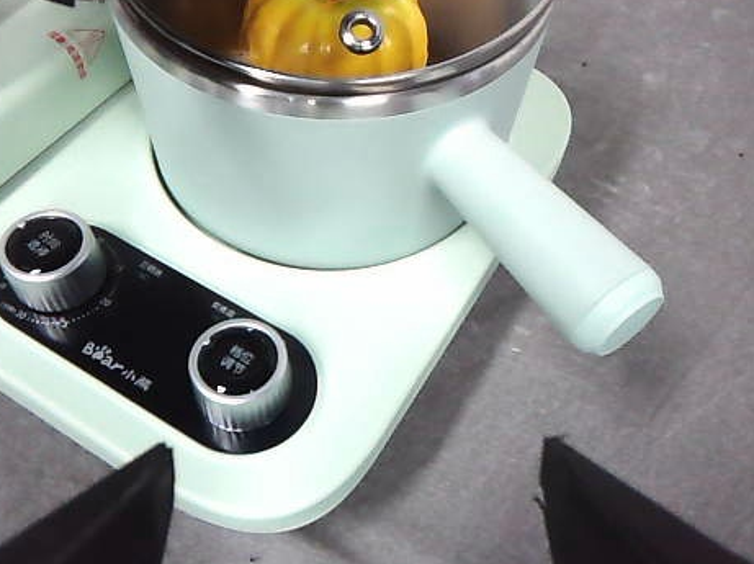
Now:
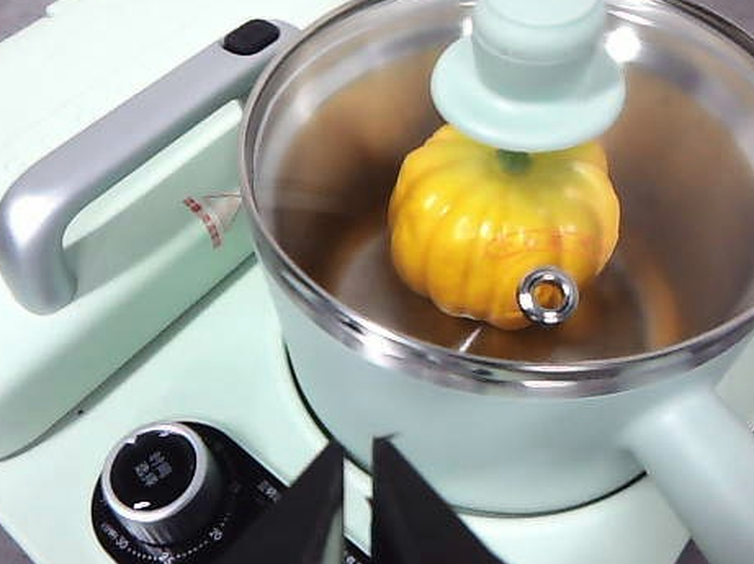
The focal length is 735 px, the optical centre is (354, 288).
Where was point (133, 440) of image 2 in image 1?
[23, 225]
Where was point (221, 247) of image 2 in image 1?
[87, 78]
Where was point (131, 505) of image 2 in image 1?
[27, 271]
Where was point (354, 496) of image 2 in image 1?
[223, 266]
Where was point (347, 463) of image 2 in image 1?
[216, 244]
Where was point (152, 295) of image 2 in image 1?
[27, 115]
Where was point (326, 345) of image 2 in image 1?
[187, 106]
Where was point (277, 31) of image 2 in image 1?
out of view
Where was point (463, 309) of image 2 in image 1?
hidden
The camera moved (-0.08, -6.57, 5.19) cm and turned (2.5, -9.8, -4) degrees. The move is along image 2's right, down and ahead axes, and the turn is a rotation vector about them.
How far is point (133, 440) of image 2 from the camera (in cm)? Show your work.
In image 1: (23, 225)
Lens distortion: small
Without the rotation = (23, 225) rotated by (-2.5, 9.8, 4) degrees = (169, 243)
Disparity in y = 243 - 440 = -197 px
Pixels from centre = 243 - 288 = -45 px
Depth = (focal length · move down - pixels from centre · move ahead) / disparity = (735 · (-6.57) - (-45) · 5.19) / (-197) = (-4828.95 - (-233.55)) / (-197) = -4595.4 / (-197) = 23.3 cm
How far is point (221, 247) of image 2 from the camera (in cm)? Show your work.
In image 1: (87, 78)
Lens distortion: small
Without the rotation = (87, 78) rotated by (-2.5, 9.8, 4) degrees = (237, 108)
Disparity in y = 108 - 247 = -139 px
Pixels from centre = 108 - 288 = -180 px
Depth = (focal length · move down - pixels from centre · move ahead) / disparity = (735 · (-6.57) - (-180) · 5.19) / (-139) = (-4828.95 - (-934.2)) / (-139) = -3894.75 / (-139) = 28.0 cm
